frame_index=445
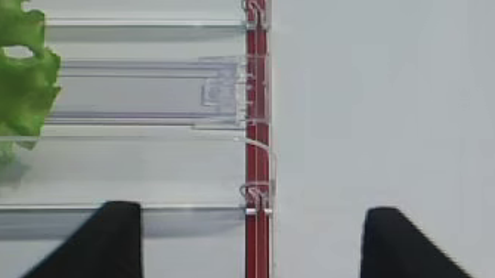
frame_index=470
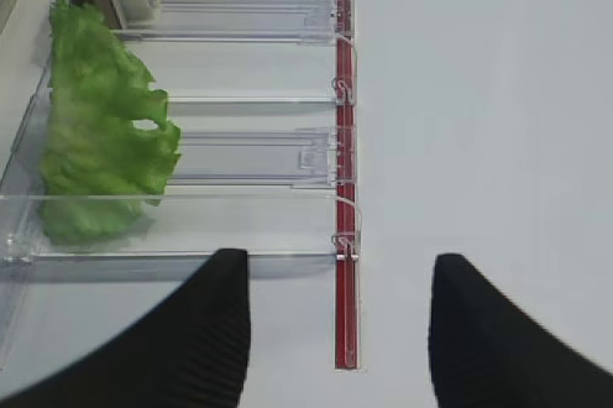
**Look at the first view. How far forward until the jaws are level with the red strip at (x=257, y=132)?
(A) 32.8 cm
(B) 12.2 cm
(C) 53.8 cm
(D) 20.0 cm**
D

